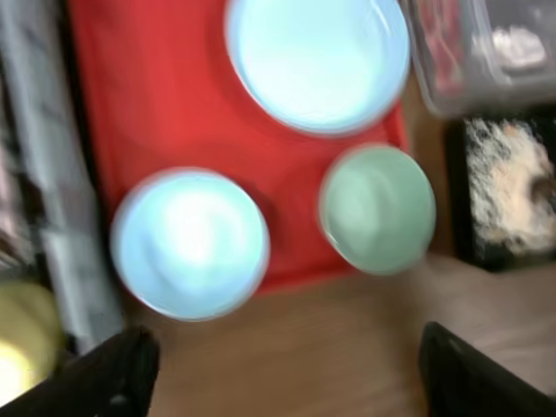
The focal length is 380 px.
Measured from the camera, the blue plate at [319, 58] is 38.5cm away.
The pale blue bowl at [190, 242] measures 12.3cm across.
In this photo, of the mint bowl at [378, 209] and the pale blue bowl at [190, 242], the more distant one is the mint bowl.
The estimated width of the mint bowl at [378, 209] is 11.4cm.
